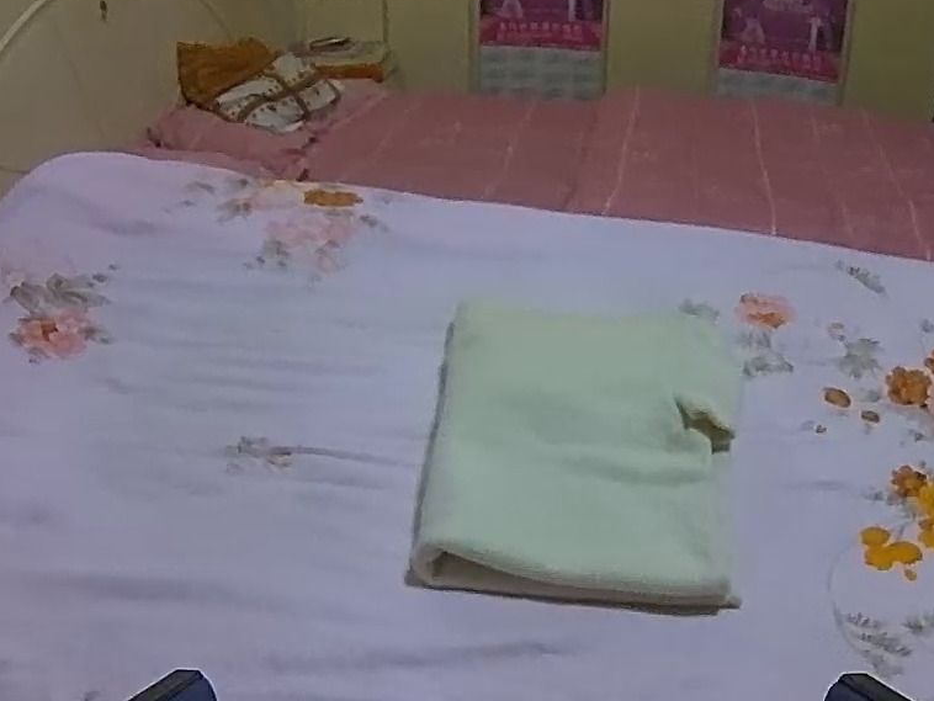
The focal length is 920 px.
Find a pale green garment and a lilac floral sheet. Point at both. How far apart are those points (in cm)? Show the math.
Pale green garment: pixel (585, 458), depth ≈ 56.8 cm
Lilac floral sheet: pixel (154, 471), depth ≈ 57.2 cm
Difference in the image plane ≈ 28.1 cm
Depth difference = 57.2 - 56.8 = 0.4 cm
Distance = √(difference in the image plane² + depth difference²) = √(28.1² + 0.4²) = 28.1 cm
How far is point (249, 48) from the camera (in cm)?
210.6
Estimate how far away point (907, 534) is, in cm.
55.0
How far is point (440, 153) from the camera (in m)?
1.917
